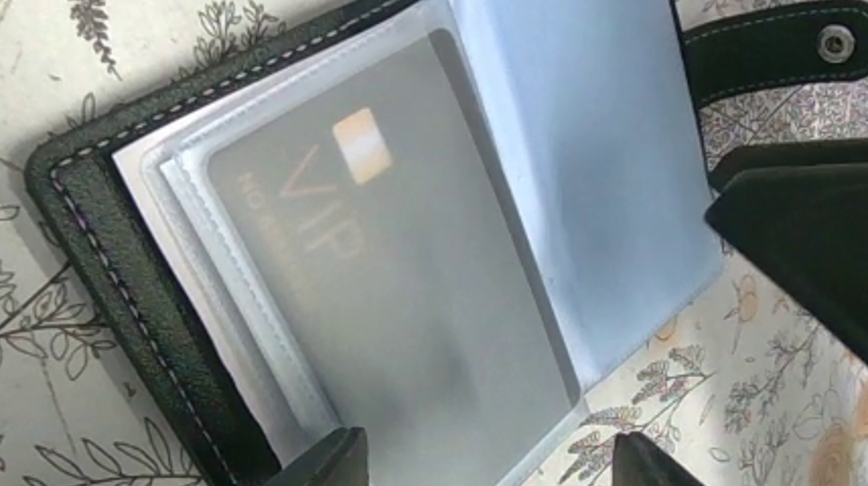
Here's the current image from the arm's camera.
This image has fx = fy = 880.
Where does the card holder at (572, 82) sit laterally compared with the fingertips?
right: 17 mm

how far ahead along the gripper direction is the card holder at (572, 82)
about 77 mm

